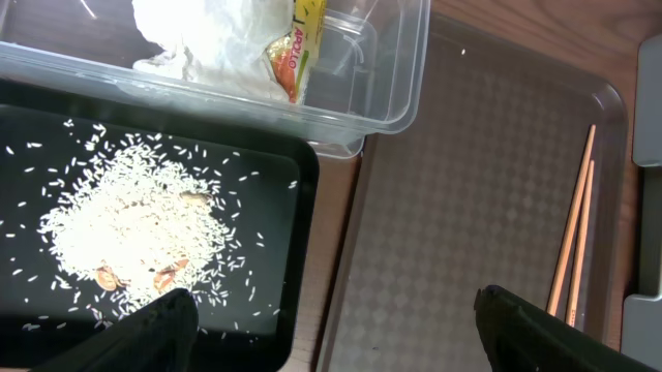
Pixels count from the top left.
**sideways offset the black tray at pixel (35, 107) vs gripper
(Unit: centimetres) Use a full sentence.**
Measured sideways from the fingers, the position of the black tray at pixel (35, 107) is 23.6 centimetres to the left.

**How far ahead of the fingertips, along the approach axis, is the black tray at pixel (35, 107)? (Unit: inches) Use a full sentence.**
The black tray at pixel (35, 107) lies ahead of the gripper tips, along the gripper axis, by 7.6 inches.

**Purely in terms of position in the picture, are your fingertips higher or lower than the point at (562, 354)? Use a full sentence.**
In the picture, the fingertips appear higher than the point at (562, 354).

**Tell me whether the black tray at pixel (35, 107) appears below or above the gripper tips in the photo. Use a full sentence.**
In the photo, the black tray at pixel (35, 107) is above the gripper tips.

